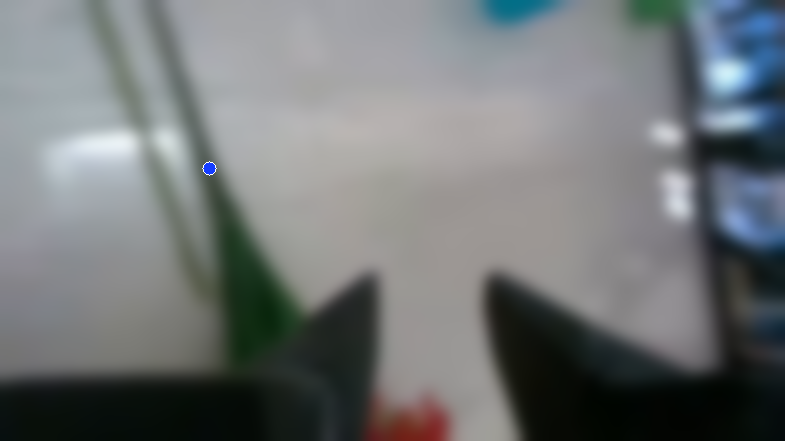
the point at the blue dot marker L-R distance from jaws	left by 10.3cm
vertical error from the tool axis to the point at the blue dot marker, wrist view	up by 1.5cm
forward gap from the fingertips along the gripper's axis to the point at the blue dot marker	9.6cm
